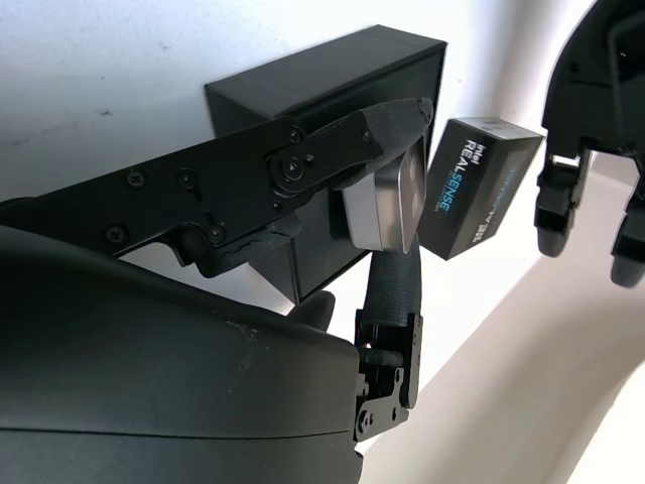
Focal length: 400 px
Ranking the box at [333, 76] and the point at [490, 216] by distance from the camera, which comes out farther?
point at [490, 216]
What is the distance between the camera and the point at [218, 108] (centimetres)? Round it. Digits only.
14
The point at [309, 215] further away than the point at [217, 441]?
Yes
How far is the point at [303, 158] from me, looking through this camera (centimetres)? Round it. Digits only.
9
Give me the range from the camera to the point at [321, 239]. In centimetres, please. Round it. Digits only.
16
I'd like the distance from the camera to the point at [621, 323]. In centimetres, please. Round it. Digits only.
86
